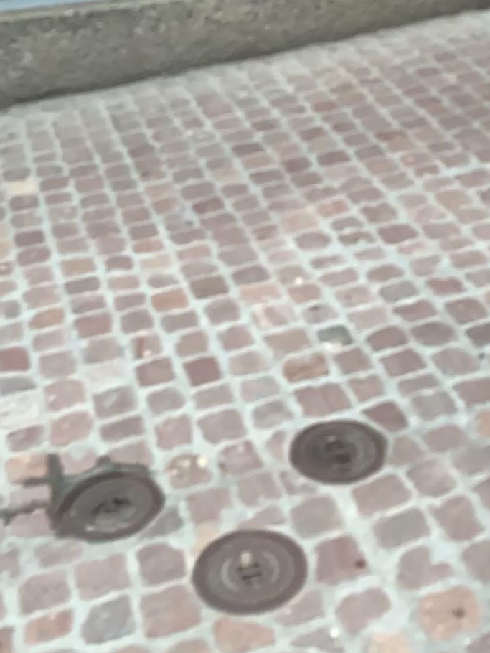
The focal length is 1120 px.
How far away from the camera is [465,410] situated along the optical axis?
95.5 inches

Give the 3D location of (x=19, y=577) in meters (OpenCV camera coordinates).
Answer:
(-0.42, 0.46, 2.15)

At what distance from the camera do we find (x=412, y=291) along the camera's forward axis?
281 centimetres

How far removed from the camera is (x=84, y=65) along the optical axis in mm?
4012

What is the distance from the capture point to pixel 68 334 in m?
2.79

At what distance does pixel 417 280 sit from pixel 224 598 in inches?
42.9

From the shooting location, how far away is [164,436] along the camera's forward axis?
245cm

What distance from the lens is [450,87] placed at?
380cm

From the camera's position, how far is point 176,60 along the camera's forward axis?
13.4 ft

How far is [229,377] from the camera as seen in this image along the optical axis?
2.59m

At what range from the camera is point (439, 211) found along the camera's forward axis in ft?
10.2

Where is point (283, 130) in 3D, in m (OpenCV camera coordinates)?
(0.13, -0.64, 3.64)

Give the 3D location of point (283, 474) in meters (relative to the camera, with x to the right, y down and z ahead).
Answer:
(0.08, 0.30, 2.32)
